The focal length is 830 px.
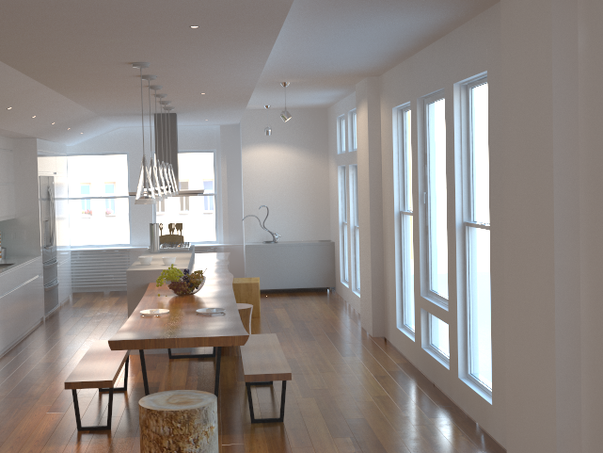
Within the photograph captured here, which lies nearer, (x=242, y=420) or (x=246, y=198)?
(x=242, y=420)

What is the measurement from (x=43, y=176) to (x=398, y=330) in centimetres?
503

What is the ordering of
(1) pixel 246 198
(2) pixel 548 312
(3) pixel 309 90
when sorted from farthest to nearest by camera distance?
(1) pixel 246 198 > (3) pixel 309 90 > (2) pixel 548 312

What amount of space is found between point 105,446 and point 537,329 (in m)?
2.81

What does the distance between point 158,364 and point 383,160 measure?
120 inches

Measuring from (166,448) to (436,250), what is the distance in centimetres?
310

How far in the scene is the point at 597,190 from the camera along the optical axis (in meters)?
3.84

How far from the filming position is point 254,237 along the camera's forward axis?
12534mm

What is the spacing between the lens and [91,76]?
6458mm

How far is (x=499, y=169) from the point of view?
5.13 meters

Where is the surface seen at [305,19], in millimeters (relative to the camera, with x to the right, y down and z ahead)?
(23, -1330, 5353)

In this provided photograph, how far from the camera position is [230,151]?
12.9 metres

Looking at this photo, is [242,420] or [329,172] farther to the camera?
[329,172]

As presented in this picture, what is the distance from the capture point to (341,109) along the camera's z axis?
1117 cm

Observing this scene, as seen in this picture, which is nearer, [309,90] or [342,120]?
[309,90]

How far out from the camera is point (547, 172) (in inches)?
161

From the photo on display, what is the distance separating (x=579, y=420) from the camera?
13.4 ft

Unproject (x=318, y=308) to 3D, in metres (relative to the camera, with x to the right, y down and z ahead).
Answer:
(0.21, 1.05, 10.77)

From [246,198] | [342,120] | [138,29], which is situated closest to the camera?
[138,29]

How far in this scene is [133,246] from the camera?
12.9 meters

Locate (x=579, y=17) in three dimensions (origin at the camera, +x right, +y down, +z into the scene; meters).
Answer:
(1.30, -0.98, 3.96)

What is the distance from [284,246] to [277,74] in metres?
4.34

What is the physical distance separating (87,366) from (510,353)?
9.71ft
